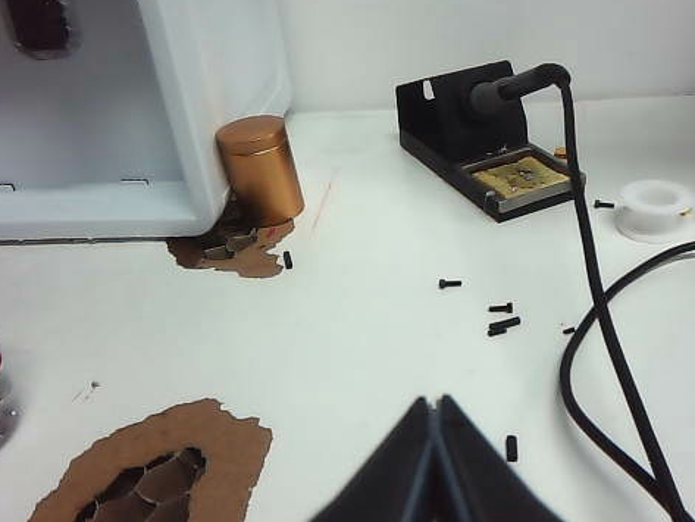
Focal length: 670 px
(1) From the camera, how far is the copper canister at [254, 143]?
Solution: About 45.3 centimetres from the camera.
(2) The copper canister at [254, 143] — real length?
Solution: Approximately 7.7 centimetres.
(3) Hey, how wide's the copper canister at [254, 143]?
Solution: Best guess: 4.5 centimetres.
